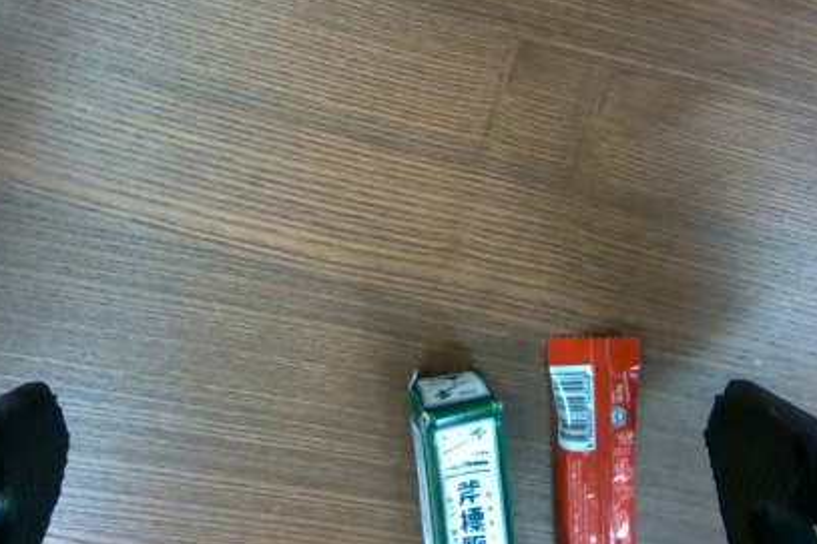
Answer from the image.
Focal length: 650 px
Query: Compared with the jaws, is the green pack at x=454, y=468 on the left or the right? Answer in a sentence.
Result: In this image, the green pack at x=454, y=468 sits on the gripper's right.
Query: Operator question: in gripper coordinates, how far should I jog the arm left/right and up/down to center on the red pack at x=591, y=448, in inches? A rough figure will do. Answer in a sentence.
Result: To center the red pack at x=591, y=448 on the tool axis, the gripper moves 3in right and 5in down.
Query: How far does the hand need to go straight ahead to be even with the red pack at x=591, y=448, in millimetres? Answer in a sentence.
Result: The approach-axis offset between the TCP and the red pack at x=591, y=448 is 108mm.
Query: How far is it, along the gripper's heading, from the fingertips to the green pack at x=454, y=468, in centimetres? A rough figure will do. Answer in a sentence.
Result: The green pack at x=454, y=468 lies ahead of the gripper tips, along the gripper axis, by 9cm.
